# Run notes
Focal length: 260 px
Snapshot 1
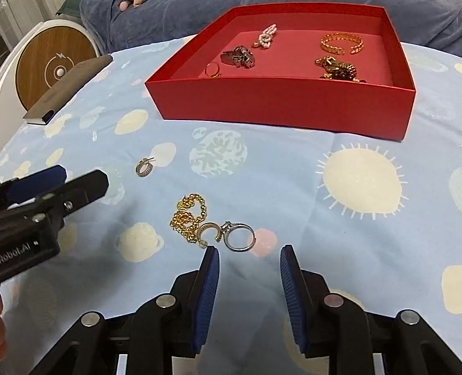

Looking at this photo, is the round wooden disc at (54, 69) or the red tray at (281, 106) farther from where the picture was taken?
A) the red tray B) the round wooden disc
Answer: B
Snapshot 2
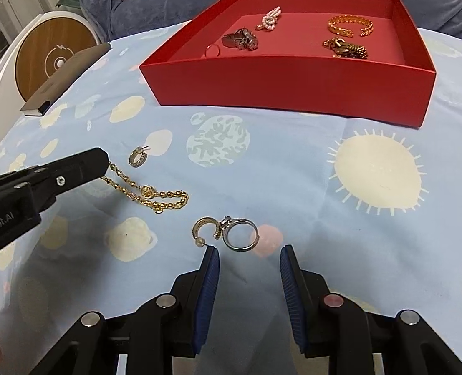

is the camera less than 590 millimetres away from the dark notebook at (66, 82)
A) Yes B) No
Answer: A
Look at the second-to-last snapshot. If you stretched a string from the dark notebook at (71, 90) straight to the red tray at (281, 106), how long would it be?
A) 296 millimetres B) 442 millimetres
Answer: B
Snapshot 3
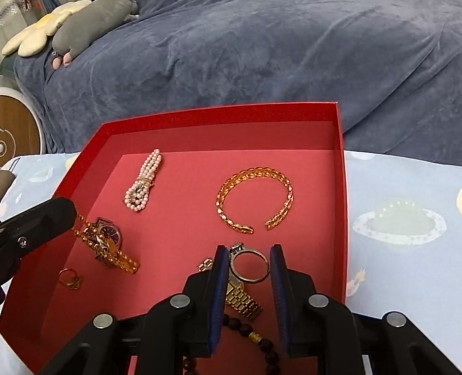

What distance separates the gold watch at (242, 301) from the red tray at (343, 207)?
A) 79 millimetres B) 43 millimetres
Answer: A
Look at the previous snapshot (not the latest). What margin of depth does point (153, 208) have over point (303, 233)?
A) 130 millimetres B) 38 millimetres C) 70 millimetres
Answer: B
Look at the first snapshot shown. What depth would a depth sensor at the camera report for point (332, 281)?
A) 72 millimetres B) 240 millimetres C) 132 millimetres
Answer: C
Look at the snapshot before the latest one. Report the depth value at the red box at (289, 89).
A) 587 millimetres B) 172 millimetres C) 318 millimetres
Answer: B
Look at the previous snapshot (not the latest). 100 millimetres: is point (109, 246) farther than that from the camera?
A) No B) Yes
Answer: B
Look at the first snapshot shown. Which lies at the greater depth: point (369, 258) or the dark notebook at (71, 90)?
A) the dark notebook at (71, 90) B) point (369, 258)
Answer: A
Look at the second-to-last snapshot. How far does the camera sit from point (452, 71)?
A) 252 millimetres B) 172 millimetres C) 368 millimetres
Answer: B
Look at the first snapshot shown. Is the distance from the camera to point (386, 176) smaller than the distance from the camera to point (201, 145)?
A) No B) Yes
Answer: B
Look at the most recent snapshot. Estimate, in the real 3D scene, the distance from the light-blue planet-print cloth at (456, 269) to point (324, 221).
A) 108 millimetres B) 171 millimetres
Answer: A
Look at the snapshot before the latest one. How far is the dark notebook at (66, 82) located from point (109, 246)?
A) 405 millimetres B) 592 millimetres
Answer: A
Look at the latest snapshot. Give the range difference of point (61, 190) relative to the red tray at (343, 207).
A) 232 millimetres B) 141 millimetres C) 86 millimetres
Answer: C
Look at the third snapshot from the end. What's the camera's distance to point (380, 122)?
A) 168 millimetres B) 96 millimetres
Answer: A
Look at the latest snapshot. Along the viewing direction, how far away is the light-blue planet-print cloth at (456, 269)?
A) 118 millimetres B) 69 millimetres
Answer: A
